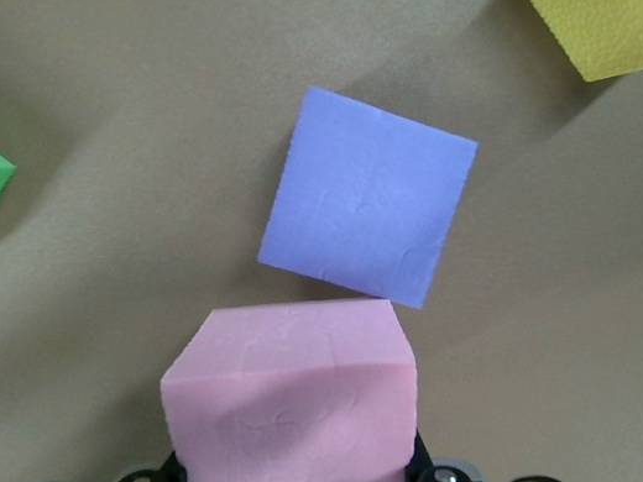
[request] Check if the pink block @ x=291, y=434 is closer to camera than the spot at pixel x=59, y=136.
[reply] yep
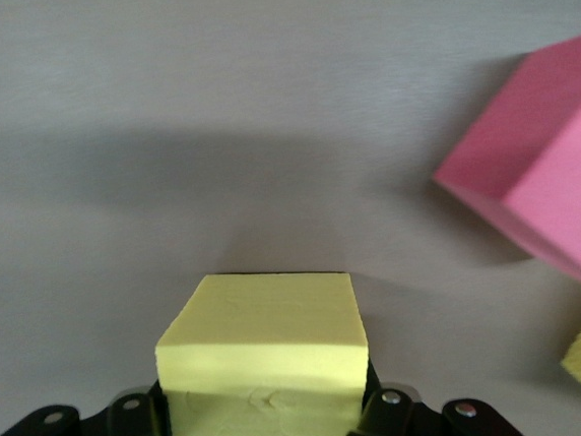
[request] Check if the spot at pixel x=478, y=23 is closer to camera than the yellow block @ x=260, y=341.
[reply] nope
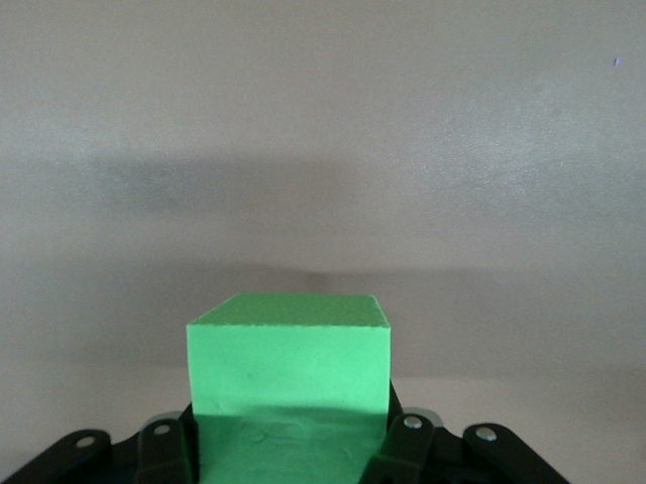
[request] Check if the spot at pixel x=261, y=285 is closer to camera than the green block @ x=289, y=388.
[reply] nope
